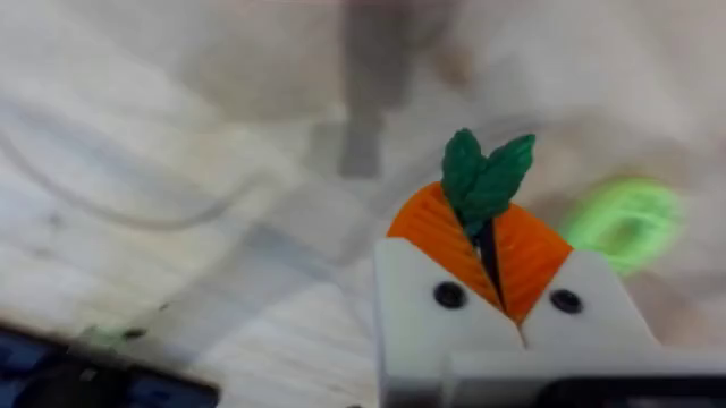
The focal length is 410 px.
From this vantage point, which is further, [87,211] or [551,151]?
[551,151]

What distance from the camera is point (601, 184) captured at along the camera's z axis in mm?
312

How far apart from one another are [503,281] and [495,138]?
0.550 feet

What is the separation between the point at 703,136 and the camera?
1.018 feet

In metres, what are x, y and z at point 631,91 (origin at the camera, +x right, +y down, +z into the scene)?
(0.184, -0.079, 0.280)

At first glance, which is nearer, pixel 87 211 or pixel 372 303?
pixel 87 211

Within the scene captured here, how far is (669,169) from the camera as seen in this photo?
319 millimetres

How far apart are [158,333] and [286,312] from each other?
89 millimetres

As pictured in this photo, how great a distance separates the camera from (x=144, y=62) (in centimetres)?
21.7

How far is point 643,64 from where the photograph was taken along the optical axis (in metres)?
0.272

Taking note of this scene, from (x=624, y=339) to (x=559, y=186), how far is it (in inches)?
8.77

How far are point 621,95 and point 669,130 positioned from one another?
2.25 inches

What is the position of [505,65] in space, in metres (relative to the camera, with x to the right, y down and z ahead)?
(0.090, -0.088, 0.255)

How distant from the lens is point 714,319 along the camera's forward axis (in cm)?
41.6

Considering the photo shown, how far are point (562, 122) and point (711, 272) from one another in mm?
246

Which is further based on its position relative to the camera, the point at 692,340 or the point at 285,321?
the point at 692,340

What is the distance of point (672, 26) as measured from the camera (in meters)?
0.263

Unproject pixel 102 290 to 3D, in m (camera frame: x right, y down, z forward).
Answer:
(-0.167, 0.054, 0.268)

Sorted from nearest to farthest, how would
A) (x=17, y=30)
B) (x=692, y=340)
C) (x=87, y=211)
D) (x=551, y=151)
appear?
(x=17, y=30)
(x=87, y=211)
(x=551, y=151)
(x=692, y=340)

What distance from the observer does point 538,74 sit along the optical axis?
26.2cm

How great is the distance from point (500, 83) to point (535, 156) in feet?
0.204

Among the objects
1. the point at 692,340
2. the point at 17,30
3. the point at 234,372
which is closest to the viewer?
the point at 17,30

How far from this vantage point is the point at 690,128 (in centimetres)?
30.4
